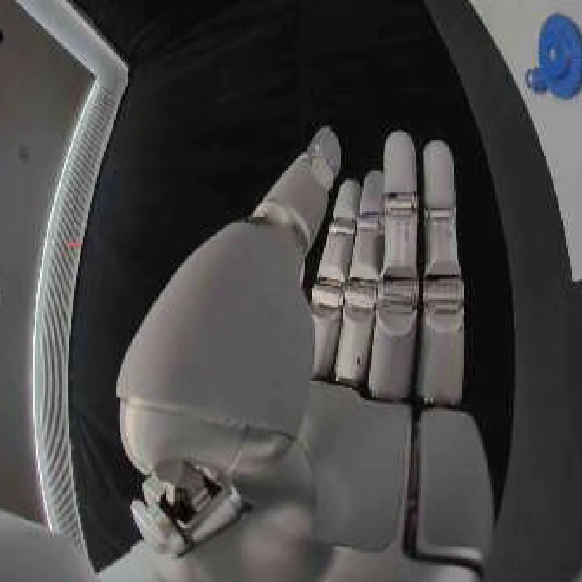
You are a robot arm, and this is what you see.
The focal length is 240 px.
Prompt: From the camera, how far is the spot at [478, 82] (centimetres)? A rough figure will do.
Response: 22 centimetres

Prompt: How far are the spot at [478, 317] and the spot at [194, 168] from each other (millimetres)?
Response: 991 millimetres

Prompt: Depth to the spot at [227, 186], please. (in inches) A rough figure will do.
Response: 29 inches

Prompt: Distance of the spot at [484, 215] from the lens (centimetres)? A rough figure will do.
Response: 44 centimetres

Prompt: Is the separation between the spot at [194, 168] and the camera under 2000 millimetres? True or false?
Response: true

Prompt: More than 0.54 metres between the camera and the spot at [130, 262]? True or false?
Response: true

